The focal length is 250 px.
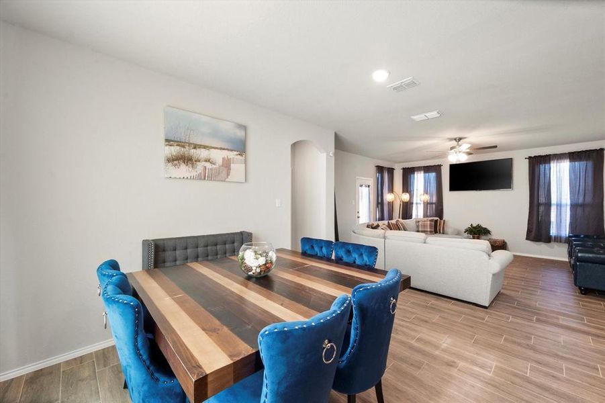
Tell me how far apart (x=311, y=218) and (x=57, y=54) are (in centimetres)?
419

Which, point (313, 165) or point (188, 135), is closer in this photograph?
point (188, 135)

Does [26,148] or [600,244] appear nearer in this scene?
[26,148]

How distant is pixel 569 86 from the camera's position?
2.90m

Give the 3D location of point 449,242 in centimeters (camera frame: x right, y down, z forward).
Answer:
(205, 57, 345)

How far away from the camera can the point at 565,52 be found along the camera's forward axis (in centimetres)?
225

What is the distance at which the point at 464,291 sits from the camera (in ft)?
10.9

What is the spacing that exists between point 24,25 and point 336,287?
320cm

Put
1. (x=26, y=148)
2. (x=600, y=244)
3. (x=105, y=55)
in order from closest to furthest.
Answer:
(x=26, y=148), (x=105, y=55), (x=600, y=244)

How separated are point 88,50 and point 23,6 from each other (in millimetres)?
513

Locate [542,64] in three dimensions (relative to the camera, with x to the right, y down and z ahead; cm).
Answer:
(239, -136, 245)

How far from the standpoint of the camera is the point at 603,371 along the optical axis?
2008 mm

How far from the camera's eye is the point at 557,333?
259 centimetres

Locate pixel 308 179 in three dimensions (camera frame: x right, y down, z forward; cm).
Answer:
(13, -47, 537)

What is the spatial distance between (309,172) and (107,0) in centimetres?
401

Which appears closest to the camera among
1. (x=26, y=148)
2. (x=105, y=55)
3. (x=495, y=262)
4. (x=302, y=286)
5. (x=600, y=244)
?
(x=302, y=286)

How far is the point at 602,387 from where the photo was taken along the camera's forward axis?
1834 mm

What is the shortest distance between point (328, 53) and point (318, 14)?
0.50 m

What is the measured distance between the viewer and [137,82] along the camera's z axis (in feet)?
8.50

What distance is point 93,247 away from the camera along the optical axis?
7.62ft

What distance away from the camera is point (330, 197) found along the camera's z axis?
15.9ft

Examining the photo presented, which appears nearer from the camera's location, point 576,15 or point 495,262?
point 576,15

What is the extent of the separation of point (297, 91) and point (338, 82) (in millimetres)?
548
